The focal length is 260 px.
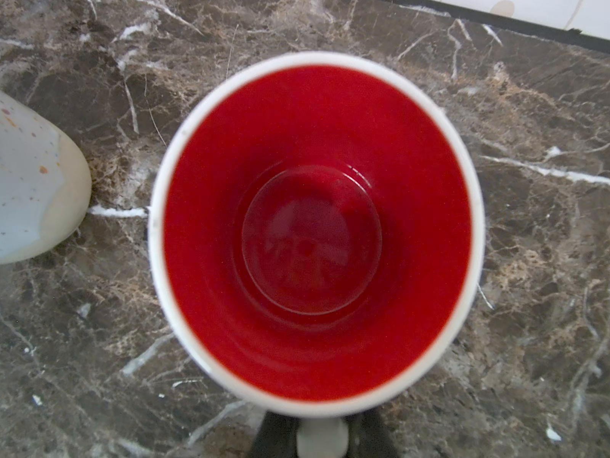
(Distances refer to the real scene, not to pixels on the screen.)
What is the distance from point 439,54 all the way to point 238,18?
15.7 cm

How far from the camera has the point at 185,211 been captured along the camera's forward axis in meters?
0.073

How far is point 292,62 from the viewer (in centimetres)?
6.6

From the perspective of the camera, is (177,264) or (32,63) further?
(32,63)

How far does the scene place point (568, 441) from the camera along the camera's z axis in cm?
12.5

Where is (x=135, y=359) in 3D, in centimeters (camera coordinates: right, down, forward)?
(-9.9, 7.2, 15.9)

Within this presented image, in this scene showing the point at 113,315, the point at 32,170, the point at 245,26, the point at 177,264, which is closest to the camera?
the point at 177,264

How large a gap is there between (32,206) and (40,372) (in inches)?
3.69

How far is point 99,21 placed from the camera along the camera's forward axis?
21.8 centimetres

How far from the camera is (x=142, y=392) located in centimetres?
15.5

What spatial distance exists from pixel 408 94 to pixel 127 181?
0.621 ft

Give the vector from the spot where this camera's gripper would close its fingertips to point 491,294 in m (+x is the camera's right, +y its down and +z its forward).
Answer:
(0.105, -0.014, 0.049)

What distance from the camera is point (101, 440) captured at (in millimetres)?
152

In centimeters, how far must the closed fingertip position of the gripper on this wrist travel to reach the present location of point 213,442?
9.6

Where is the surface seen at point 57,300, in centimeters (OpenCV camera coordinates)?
(-15.4, 4.1, 17.2)

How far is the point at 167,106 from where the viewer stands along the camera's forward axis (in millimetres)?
194

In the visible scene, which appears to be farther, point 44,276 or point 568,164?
point 44,276

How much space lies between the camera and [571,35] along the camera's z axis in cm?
18.6

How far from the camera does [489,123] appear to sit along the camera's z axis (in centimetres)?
16.6

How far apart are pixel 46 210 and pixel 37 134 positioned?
0.038 m

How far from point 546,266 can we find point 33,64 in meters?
0.390

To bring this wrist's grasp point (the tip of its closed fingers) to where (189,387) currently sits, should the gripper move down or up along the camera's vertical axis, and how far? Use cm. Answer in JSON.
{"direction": "down", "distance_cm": 3.5}

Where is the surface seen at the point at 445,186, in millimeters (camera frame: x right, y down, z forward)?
(41, -12, 71)

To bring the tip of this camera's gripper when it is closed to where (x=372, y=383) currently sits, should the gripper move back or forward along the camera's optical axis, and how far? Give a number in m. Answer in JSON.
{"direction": "back", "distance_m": 0.030}

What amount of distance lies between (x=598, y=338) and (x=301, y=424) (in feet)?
0.583

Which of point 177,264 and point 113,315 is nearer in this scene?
point 177,264

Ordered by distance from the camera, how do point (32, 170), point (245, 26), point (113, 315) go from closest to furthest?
point (32, 170) → point (113, 315) → point (245, 26)
